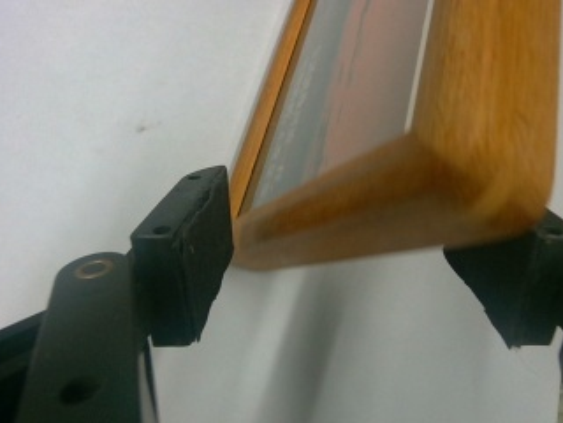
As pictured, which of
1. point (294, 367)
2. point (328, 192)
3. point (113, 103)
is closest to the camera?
point (328, 192)

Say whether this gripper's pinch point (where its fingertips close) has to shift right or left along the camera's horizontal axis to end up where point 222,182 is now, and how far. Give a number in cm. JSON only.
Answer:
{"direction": "left", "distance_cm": 3.0}

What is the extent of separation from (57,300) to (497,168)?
0.075 meters

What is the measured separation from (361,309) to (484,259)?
7.8cm

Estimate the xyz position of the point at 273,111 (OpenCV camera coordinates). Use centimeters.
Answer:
(-0.3, -4.5, 17.3)

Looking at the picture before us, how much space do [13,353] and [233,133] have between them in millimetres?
126

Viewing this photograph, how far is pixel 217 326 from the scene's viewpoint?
5.99 inches

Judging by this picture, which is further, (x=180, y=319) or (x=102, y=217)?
(x=102, y=217)

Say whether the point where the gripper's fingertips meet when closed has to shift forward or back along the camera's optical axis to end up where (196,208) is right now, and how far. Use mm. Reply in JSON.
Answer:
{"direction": "back", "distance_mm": 19}

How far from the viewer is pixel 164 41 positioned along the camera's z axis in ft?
0.637

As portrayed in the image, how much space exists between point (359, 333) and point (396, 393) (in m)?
0.026

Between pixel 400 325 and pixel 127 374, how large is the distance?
123 millimetres

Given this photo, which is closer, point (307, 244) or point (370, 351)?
point (307, 244)

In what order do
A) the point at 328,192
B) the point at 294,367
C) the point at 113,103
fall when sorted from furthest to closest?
the point at 113,103 > the point at 294,367 > the point at 328,192

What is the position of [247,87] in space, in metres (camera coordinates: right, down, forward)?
(-0.016, -0.060, 0.188)

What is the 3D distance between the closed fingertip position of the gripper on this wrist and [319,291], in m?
0.063

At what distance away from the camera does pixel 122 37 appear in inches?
7.65

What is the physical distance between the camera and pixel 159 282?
79 millimetres

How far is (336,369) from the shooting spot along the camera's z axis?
147mm

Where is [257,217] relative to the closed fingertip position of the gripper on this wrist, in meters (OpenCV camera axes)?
(-0.021, 0.006, 0.006)

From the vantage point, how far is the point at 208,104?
0.184m

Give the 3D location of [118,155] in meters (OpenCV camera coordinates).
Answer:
(-0.071, -0.024, 0.174)

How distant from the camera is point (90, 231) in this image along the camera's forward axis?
0.163 metres

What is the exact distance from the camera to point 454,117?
0.049 m

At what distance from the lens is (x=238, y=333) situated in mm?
151

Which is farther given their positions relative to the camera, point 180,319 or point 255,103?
point 255,103

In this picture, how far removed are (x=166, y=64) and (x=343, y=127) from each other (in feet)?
0.465
